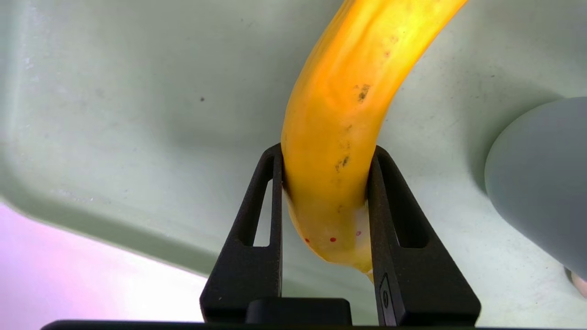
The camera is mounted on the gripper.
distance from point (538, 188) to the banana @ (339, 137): 79 millimeters
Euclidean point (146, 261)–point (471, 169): 185 millimeters
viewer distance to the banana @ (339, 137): 106 millimeters
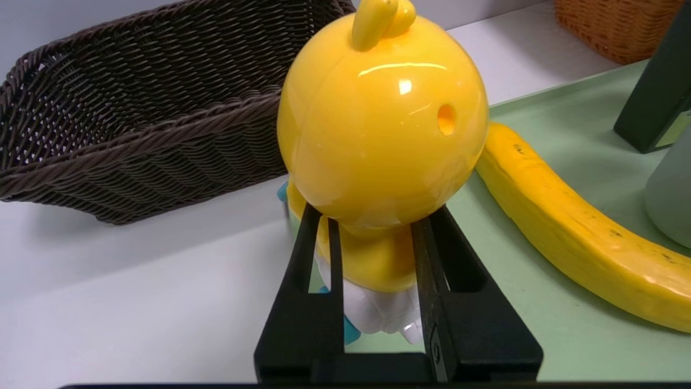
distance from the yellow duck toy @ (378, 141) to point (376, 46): 25 millimeters
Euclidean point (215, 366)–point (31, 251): 235 millimeters
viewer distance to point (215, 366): 219 millimeters
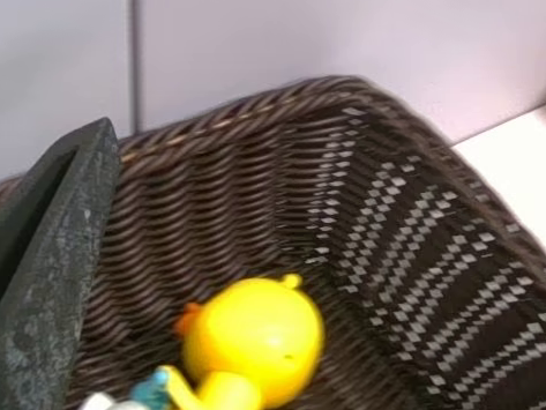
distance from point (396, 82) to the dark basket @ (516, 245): 117 millimeters
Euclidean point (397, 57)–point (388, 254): 94 millimeters
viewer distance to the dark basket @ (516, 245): 284 millimeters
